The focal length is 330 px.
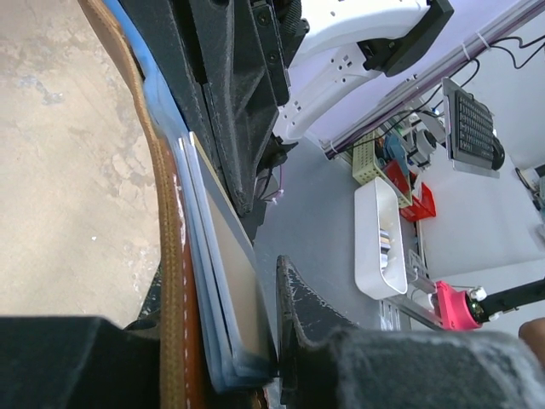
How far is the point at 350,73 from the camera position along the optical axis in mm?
476

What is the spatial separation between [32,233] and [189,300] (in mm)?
441

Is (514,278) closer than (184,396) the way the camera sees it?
No

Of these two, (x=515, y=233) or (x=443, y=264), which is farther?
(x=443, y=264)

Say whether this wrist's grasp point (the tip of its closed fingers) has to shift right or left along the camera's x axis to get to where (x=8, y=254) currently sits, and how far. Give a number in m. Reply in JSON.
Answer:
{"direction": "left", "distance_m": 0.302}

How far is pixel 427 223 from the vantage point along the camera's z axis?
3.205 meters

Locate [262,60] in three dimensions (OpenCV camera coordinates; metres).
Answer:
(-0.007, -0.071, 0.161)

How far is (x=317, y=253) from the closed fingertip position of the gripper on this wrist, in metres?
0.610

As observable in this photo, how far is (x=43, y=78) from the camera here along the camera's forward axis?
0.497m

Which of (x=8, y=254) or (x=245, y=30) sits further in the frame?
(x=8, y=254)

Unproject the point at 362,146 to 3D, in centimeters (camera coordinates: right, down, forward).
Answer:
(26.9, -19.3, 104.2)

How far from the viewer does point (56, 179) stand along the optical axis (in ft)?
1.472

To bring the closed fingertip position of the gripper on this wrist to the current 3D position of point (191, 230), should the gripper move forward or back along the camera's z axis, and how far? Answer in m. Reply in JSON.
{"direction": "back", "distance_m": 0.078}

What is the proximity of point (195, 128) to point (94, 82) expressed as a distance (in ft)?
1.800

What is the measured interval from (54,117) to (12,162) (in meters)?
0.098

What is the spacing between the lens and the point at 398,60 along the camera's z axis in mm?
427

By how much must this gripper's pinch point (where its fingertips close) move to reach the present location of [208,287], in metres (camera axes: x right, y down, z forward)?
(-0.006, -0.008, -0.080)

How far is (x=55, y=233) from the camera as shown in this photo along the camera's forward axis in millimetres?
420

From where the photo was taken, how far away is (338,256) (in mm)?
791

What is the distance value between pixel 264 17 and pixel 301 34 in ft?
0.465

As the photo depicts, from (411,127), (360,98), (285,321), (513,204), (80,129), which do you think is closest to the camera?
(285,321)

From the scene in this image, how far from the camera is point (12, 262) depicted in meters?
0.377

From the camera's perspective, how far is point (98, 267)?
437 millimetres

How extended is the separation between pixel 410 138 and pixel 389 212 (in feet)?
2.205

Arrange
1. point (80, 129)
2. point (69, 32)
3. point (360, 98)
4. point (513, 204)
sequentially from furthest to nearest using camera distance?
point (513, 204) → point (360, 98) → point (69, 32) → point (80, 129)

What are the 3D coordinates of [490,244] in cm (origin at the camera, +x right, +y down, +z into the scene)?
(169.3, 29.0, 259.2)

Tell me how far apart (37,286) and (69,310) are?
4.5 centimetres
